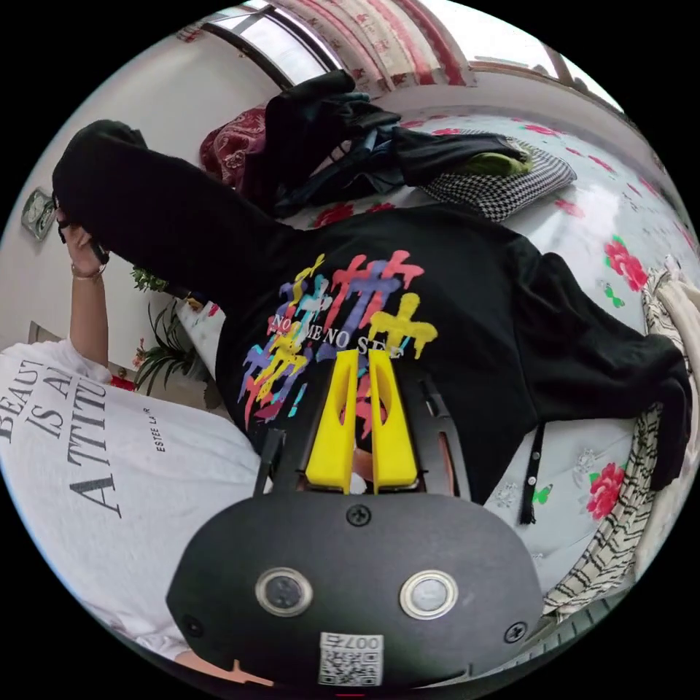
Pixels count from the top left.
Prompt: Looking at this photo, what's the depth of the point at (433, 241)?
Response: approx. 0.39 m

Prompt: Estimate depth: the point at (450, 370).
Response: approx. 0.31 m

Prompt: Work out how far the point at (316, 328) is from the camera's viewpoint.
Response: approx. 0.46 m

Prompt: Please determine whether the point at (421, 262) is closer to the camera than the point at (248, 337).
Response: yes

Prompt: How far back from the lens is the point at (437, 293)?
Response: approx. 0.34 m

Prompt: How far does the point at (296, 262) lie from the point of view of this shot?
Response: approx. 0.55 m

